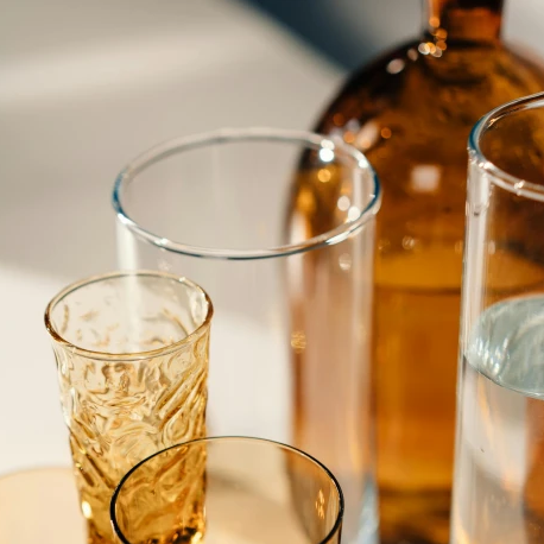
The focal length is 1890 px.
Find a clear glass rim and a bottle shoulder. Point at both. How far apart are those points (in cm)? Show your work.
Clear glass rim: pixel (245, 137), depth: about 60.8 cm
Bottle shoulder: pixel (430, 95), depth: about 62.4 cm
Gap in the image plane: about 6.3 cm
Depth gap = 62.4 - 60.8 = 1.6 cm
Distance = sqrt(gap in the image plane^2 + depth gap^2) = sqrt(6.3^2 + 1.6^2) = 6.5 cm
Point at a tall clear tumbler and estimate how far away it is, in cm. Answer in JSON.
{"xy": [279, 305], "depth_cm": 59.4}
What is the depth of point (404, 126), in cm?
62.6
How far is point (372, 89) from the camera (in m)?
0.633
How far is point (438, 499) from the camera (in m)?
0.674
